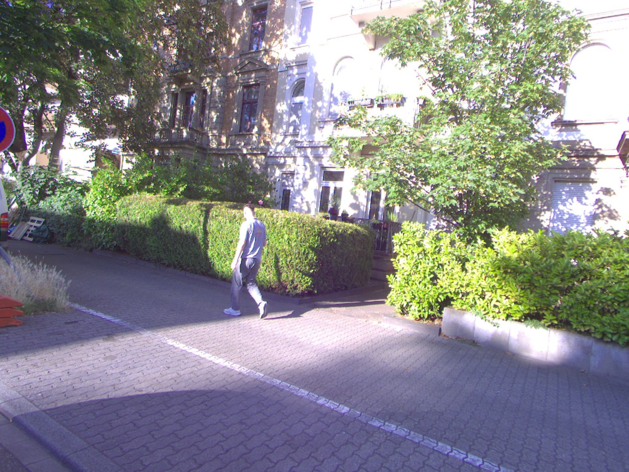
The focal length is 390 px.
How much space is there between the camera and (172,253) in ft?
31.5

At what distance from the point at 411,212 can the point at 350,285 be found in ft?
14.7

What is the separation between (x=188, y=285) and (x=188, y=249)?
0.94 meters

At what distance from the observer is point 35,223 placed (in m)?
13.5

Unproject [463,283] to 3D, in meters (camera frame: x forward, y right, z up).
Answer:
(5.94, 2.33, -0.71)

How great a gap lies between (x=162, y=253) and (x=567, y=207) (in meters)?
11.8

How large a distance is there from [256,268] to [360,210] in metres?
8.05

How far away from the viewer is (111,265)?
10.3 metres

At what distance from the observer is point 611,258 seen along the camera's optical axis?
4981mm

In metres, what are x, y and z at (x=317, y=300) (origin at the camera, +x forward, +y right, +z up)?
(8.24, 0.07, -1.32)

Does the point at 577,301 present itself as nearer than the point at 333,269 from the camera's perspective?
Yes

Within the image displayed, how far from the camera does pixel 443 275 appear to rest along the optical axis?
630 centimetres

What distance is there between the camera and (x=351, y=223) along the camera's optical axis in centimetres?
983

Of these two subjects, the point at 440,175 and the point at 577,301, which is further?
the point at 440,175

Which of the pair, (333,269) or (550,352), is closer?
(550,352)

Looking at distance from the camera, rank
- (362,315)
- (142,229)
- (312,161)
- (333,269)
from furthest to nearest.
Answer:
(312,161) → (142,229) → (333,269) → (362,315)

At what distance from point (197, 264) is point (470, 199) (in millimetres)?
6216

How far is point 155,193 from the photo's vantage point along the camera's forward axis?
12750 mm

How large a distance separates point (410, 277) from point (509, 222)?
2519 millimetres

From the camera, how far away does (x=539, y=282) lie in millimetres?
5309

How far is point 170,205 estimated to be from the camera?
31.6 feet

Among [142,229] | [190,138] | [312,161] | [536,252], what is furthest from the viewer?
[190,138]

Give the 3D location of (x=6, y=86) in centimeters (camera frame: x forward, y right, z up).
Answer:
(776, -590, 274)
